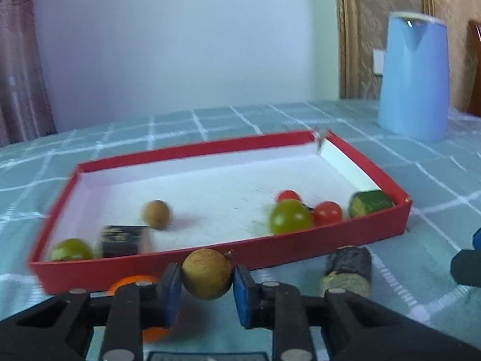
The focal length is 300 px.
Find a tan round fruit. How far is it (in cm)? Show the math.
Position in the image: (207, 274)
Edge pixels: (207, 248), (207, 300)
Size in the image = 300 - 248 = 52 px
True size ≈ 2.6 cm
Depth = focal length × true size / size in the image = 300 × 2.6 / 52 = 15.0 cm
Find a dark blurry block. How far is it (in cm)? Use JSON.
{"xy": [124, 240], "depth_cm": 20.4}
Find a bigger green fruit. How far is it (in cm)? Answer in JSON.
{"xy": [290, 217], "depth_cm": 22.5}
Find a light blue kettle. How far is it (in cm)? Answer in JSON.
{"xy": [414, 79], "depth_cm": 40.8}
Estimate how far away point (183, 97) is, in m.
1.126
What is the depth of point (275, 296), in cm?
9.6
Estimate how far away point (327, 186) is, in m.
0.311
